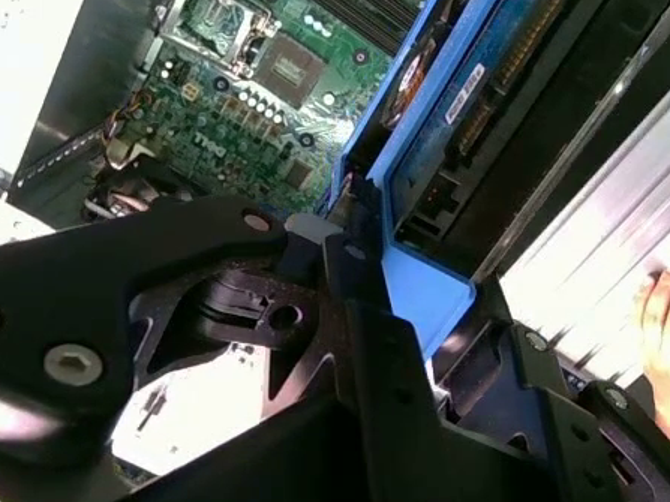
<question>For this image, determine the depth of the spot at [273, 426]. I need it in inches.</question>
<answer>Maybe 3.1 in.</answer>
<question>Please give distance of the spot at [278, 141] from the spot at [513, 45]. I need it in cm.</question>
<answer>Roughly 35.8 cm in a straight line.</answer>
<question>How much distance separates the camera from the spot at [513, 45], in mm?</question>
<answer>About 123 mm.</answer>
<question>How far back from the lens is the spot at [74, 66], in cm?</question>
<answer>About 33.9 cm from the camera.</answer>
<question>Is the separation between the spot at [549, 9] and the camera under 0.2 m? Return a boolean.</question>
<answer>True</answer>
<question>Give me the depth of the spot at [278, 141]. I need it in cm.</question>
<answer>Looks like 46.9 cm.</answer>
